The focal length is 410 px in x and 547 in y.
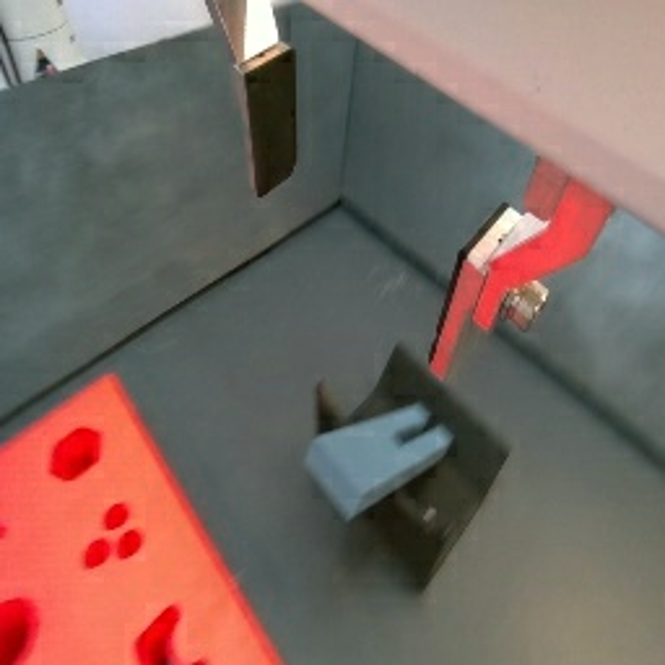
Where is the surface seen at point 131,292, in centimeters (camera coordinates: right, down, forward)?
(-20.5, -3.4, 42.8)

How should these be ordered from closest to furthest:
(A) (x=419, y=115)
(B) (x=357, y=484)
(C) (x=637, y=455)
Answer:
(B) (x=357, y=484) → (C) (x=637, y=455) → (A) (x=419, y=115)

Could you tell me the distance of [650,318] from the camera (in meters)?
0.37

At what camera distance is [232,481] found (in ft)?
1.14

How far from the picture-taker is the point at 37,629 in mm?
240

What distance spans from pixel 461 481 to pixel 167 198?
37.1 cm

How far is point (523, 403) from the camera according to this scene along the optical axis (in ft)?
1.29

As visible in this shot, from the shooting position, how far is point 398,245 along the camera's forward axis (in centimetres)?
51.6

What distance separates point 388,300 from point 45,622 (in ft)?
1.21

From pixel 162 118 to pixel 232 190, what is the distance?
9.4cm

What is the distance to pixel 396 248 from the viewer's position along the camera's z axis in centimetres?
51.8

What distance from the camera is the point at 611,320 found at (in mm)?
387

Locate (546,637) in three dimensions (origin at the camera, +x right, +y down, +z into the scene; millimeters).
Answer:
(158, 161, 286)

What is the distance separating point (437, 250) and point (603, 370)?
194 mm

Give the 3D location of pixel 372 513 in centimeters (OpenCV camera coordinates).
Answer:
(3.8, 10.4, 31.7)

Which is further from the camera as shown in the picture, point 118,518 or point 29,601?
point 118,518

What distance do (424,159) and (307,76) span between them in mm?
179

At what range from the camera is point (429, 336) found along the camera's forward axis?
442mm

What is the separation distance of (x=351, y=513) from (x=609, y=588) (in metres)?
0.22

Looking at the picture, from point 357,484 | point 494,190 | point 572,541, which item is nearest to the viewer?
point 357,484

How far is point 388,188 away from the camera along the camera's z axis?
52.8 cm

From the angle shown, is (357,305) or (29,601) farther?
(357,305)
